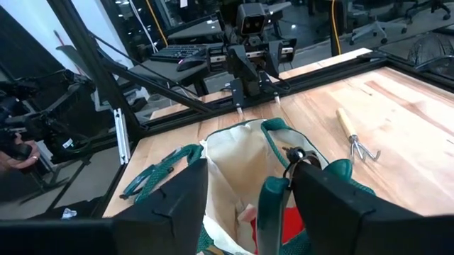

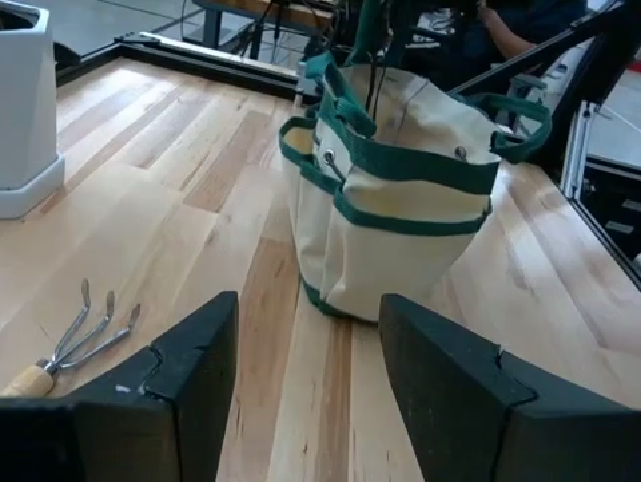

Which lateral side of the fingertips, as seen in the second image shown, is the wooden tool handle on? left
